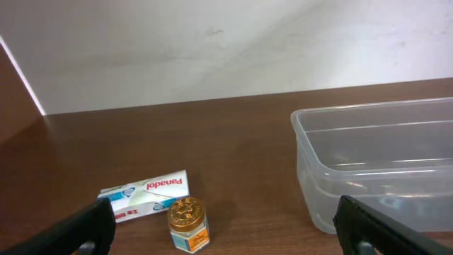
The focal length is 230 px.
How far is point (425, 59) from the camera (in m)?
0.576
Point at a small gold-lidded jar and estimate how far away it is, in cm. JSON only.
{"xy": [186, 215], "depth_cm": 23.8}
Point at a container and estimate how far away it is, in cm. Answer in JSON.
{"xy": [375, 147], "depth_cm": 32.4}
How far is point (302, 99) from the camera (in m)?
0.572
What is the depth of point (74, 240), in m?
0.071
